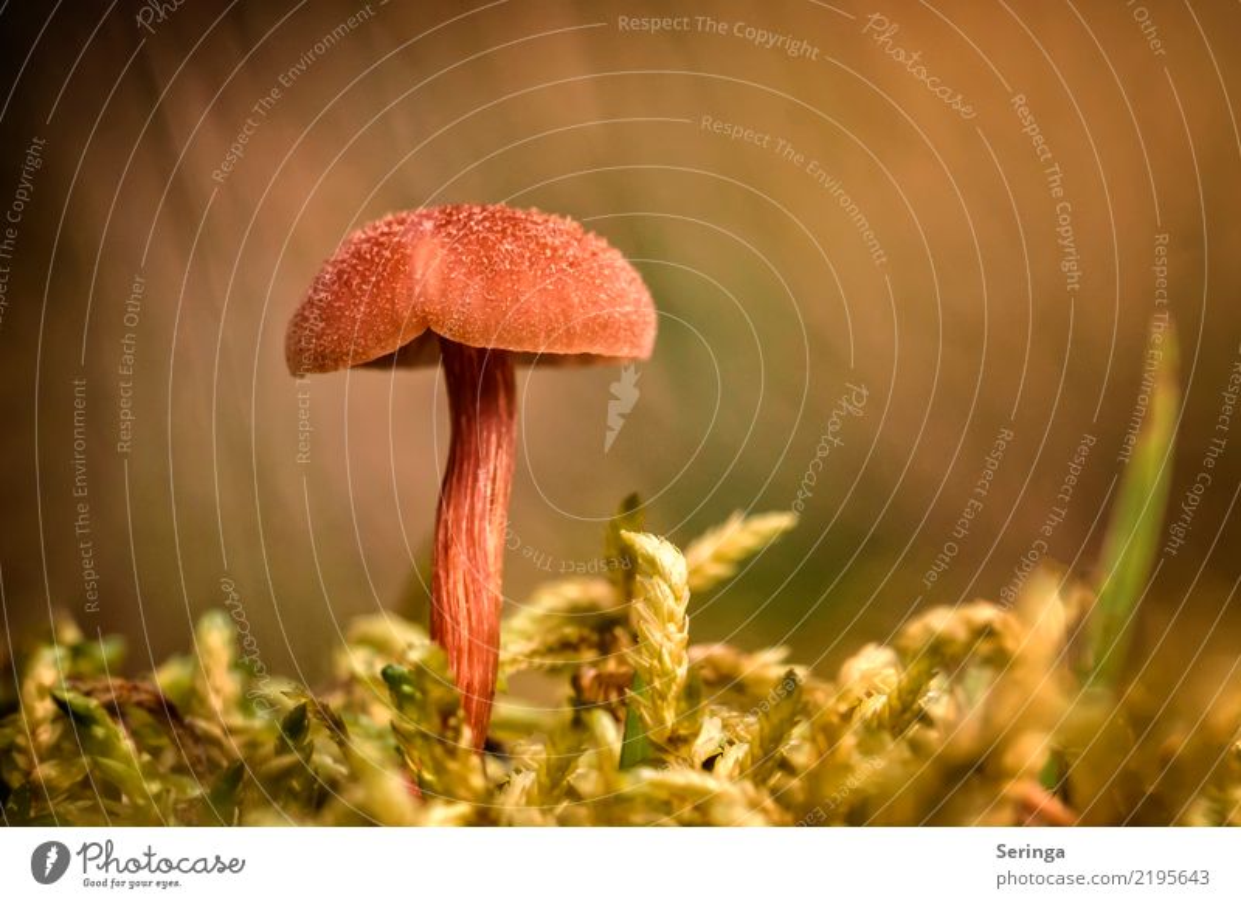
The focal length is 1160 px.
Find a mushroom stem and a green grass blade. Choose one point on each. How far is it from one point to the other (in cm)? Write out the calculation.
Mushroom stem: at (475, 522), depth ≈ 10.9 cm
Green grass blade: at (1134, 520), depth ≈ 10.2 cm
Difference across the image ≈ 5.8 cm
Depth difference = 10.9 - 10.2 = 0.7 cm
Straight-line distance = √(difference across the image² + depth difference²) = √(5.8² + 0.7²) = 5.8 cm
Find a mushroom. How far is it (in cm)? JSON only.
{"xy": [477, 340], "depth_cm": 9.6}
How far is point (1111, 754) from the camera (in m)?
0.098
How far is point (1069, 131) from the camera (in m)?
0.125
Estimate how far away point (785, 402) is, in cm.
12.9
